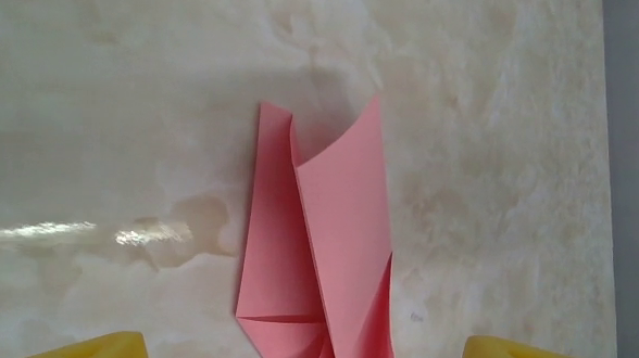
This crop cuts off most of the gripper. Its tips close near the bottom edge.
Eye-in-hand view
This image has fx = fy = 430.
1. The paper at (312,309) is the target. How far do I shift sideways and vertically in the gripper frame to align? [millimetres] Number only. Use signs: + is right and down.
4, 69
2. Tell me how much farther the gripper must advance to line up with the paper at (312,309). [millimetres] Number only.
96
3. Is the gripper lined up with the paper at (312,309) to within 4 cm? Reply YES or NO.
NO
